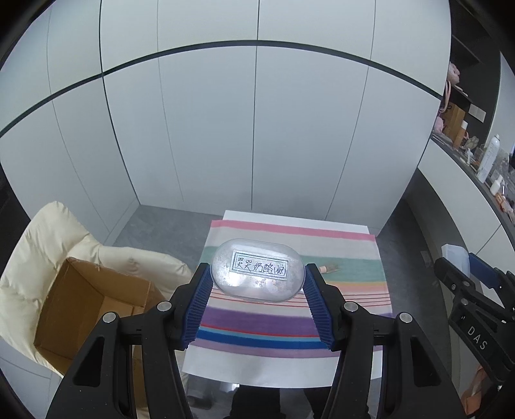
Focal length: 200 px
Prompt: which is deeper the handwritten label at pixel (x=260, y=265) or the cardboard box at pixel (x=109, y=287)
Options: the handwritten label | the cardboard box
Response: the cardboard box

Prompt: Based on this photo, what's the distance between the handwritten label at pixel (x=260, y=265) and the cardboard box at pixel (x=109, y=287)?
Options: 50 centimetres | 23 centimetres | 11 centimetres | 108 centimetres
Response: 50 centimetres

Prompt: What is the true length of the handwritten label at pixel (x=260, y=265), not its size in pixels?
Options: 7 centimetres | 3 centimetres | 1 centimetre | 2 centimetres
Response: 3 centimetres

